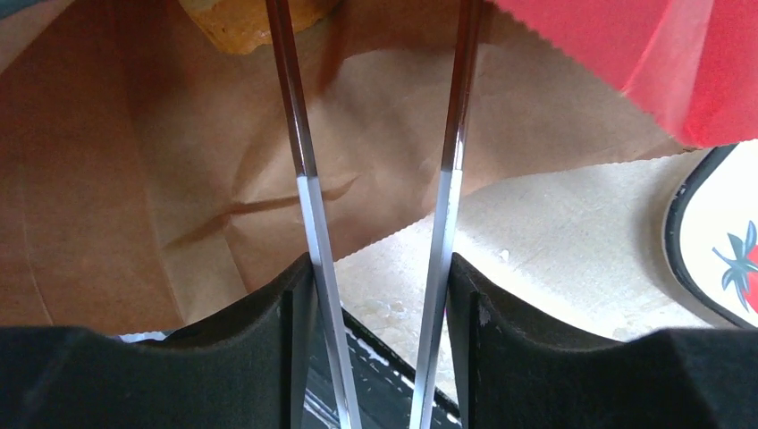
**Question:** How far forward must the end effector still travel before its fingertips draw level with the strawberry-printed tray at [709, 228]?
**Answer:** 3.2 cm

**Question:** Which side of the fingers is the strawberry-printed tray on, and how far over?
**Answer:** right: 16.0 cm

